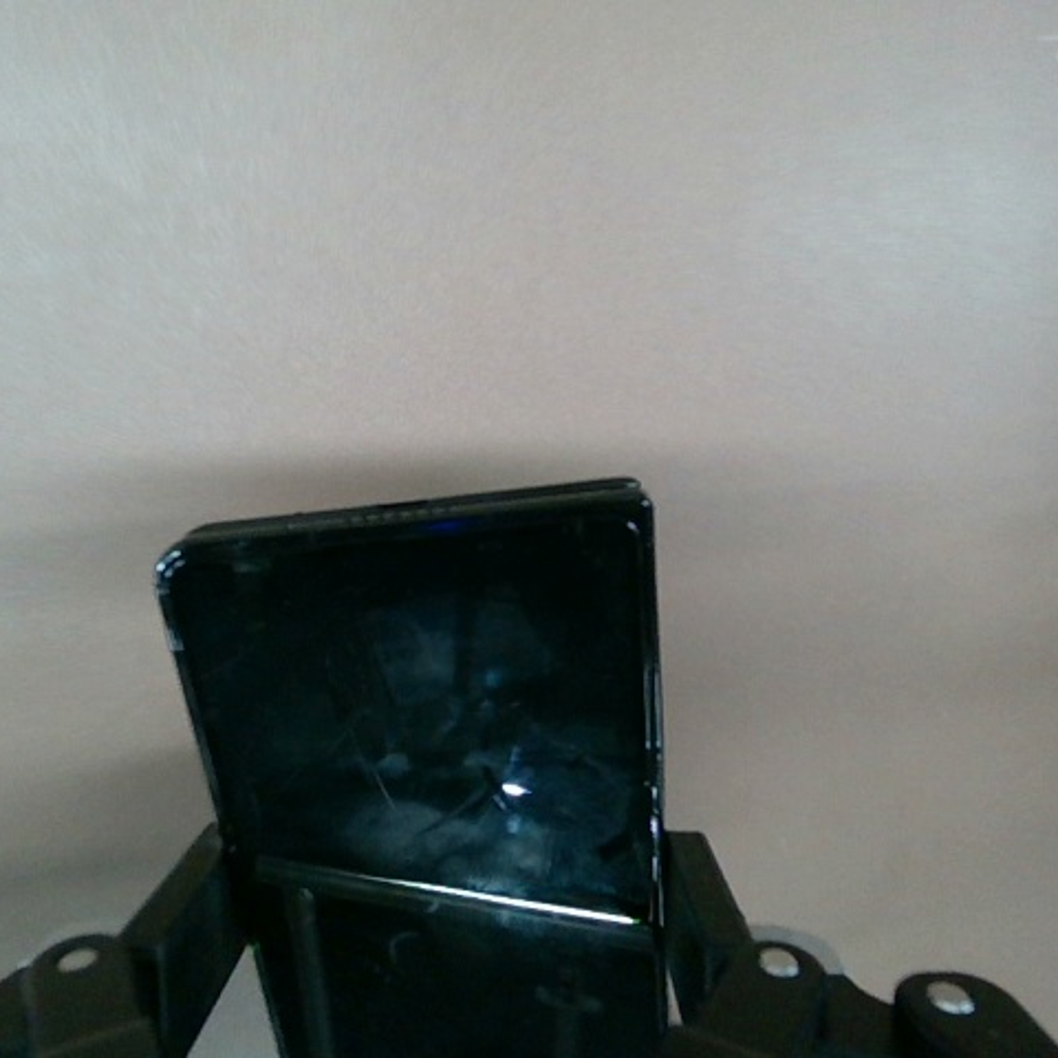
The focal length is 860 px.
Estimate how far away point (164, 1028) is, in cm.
11.7
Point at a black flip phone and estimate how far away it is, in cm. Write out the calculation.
Pixel: (422, 682)
Edge pixels: (213, 787), (660, 766)
Span in the image = √((660 − 213)² + (787 − 766)²) = 447 px
True span ≈ 6.9 cm
Depth = focal length × true span / span in the image = 860 × 6.9 / 447 = 13.3 cm
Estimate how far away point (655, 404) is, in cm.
23.0
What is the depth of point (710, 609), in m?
0.250
